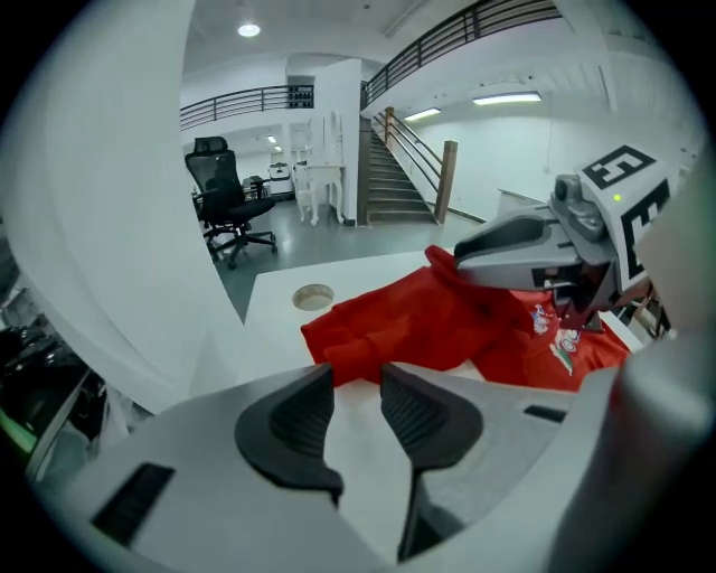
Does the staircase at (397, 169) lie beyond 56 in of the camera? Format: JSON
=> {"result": true}
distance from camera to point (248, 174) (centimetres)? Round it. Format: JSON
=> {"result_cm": 450}
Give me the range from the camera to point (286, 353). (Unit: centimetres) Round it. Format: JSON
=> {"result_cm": 16}
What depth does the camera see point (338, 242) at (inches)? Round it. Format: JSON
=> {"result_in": 68}
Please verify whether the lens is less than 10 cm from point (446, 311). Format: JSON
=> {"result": false}
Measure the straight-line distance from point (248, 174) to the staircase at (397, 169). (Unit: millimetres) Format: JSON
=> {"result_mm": 4878}
